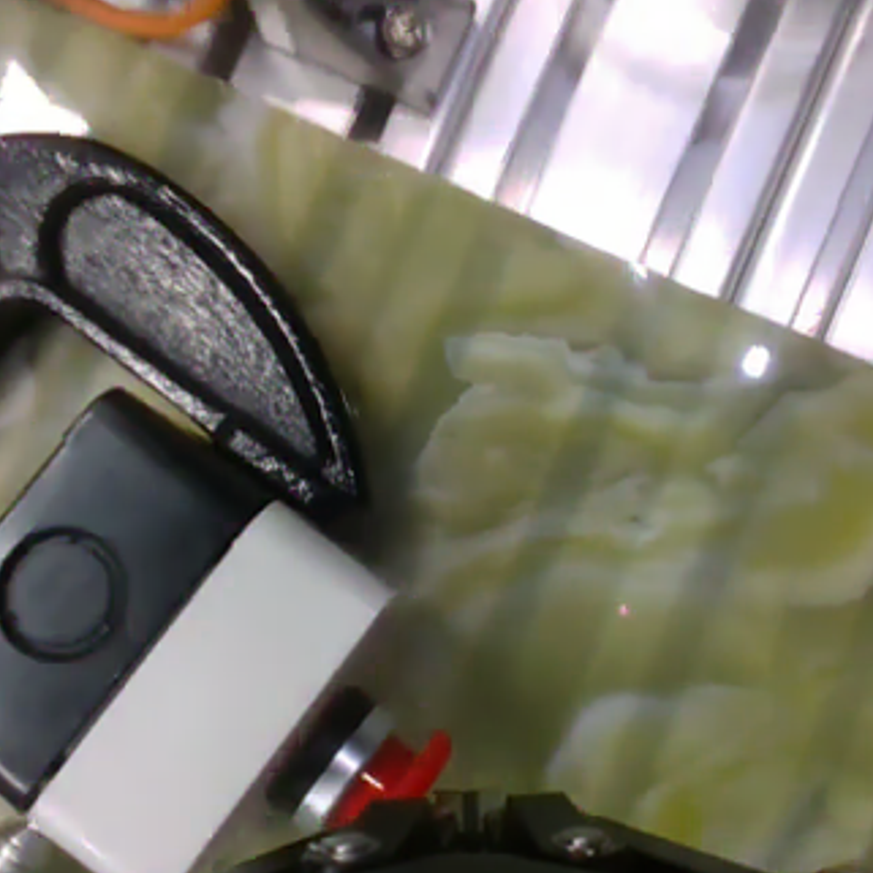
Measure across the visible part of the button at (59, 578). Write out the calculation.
Physical size ≈ 2.3 cm
Edges: (59, 531), (59, 659)
Apparent size = 659 − 531 = 128 px
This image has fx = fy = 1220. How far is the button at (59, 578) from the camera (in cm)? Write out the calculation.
Distance from the camera = focal length × physical size / apparent size = 1220 × 2.3 / 128 = 21.9 cm
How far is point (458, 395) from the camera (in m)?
0.297
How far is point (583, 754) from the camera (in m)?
0.290
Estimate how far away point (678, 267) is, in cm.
30.1
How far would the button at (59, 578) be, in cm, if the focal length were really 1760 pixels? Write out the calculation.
Distance from the camera = focal length × physical size / apparent size = 1760 × 2.3 / 128 = 31.6 cm
